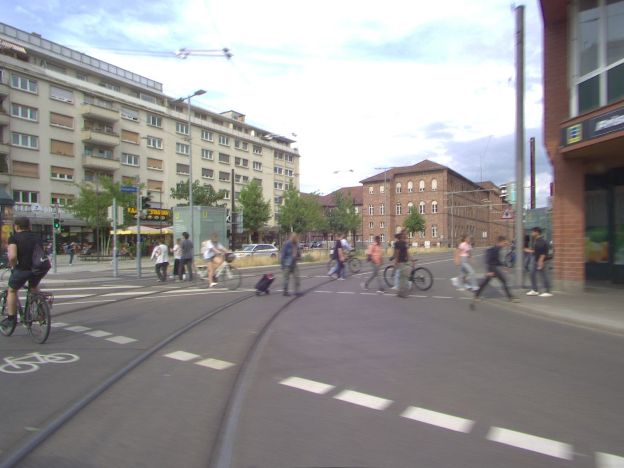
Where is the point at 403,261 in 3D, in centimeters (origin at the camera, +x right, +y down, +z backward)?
(257, 73, -1059)

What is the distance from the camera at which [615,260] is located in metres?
11.4

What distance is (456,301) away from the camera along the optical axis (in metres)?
9.96

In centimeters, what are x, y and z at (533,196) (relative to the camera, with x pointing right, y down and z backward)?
(2567, -416, -4306)

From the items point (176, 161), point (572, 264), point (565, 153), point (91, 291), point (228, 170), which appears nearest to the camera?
point (565, 153)

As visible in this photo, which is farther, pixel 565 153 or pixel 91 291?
pixel 91 291

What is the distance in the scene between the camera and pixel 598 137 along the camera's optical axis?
850 cm

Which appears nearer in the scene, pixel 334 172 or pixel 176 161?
pixel 334 172

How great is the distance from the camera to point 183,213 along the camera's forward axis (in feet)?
107

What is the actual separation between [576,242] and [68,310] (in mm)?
12880

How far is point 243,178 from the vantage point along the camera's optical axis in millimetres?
65061

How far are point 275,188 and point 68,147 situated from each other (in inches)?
1333

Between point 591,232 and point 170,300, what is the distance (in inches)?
534

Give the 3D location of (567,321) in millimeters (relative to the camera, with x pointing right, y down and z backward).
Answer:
(5042, 1659, -7253)

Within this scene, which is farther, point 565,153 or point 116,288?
point 116,288

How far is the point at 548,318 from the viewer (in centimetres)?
771

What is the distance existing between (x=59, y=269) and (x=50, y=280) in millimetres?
300

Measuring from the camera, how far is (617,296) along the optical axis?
31.4ft

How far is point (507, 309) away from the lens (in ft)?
29.4

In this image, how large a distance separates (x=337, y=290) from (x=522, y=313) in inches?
212

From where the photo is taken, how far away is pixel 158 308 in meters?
8.97

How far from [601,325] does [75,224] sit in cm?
4916

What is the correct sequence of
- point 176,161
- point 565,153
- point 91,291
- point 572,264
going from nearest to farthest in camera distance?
point 565,153
point 572,264
point 91,291
point 176,161
